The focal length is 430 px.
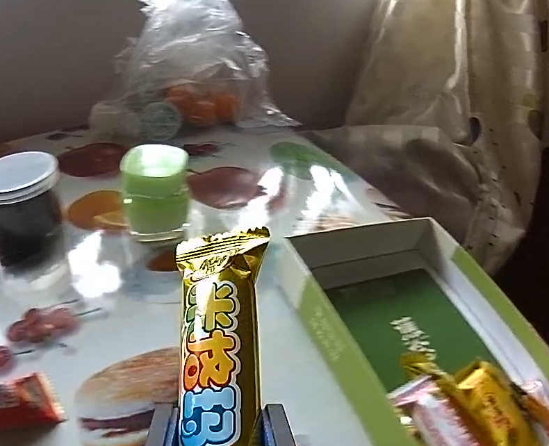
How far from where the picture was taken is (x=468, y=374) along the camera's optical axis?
0.252 m

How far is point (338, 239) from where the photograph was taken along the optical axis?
0.316m

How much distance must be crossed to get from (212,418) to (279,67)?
0.665 meters

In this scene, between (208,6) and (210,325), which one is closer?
(210,325)

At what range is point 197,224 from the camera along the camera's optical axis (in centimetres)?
36.0

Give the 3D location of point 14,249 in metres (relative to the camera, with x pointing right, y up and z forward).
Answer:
(-0.207, -0.014, 0.299)

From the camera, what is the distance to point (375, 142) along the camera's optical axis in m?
0.686

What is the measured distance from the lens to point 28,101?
483mm

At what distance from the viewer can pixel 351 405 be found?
0.769ft

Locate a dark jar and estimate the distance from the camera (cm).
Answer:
(20, 212), 28.8 cm

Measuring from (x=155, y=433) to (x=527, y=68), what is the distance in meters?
0.729

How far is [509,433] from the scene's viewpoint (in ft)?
0.693

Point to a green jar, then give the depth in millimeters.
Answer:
(153, 194), 308 millimeters

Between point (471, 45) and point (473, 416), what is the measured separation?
583 mm

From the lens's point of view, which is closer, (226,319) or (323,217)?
(226,319)

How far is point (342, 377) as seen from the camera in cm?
24.2

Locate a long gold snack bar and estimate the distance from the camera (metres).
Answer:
(222, 372), 0.108 metres

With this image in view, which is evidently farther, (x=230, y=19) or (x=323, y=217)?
(x=230, y=19)

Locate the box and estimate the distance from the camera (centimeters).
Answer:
(413,330), 29.1 centimeters

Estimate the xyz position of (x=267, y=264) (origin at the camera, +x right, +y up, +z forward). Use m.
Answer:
(-0.005, -0.032, 0.329)

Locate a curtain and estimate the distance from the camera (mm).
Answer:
[447, 52], 693 mm

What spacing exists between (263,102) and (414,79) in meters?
0.380
